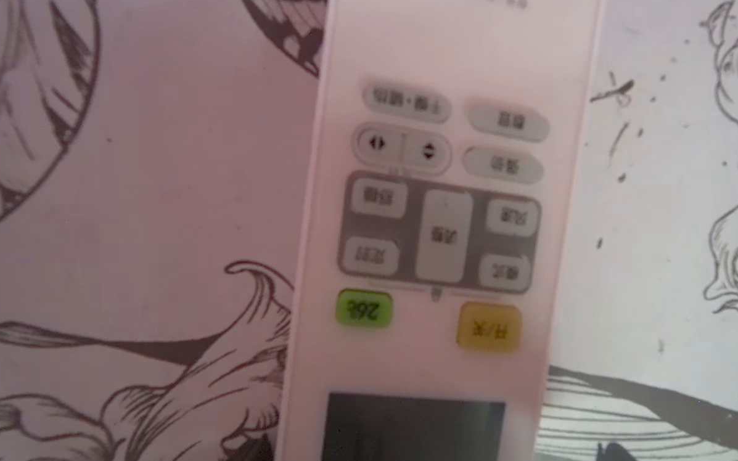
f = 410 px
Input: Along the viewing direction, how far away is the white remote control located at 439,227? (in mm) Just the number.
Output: 83
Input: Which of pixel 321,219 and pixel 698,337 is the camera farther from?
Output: pixel 698,337
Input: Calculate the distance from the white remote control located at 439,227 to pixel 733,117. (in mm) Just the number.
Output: 91
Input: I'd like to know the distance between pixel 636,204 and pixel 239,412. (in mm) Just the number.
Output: 110
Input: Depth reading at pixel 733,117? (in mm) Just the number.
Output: 100
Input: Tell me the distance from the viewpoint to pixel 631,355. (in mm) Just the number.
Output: 104
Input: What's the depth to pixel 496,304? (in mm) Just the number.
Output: 85
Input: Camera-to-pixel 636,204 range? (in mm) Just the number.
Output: 101
